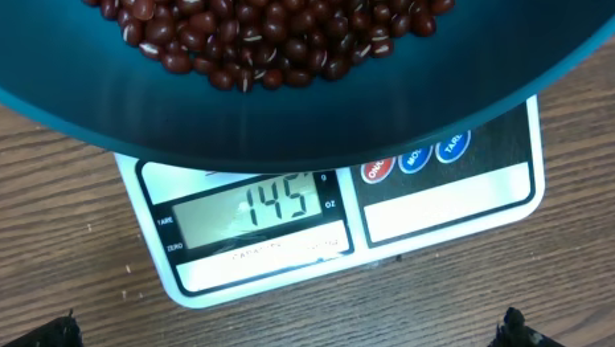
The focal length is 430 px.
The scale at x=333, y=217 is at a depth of 0.16 meters.
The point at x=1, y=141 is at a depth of 0.16 meters.
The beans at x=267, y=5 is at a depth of 0.12 meters.
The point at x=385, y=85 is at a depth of 0.12 meters.
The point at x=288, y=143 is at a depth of 0.09 meters.
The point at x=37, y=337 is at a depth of 0.08 meters.
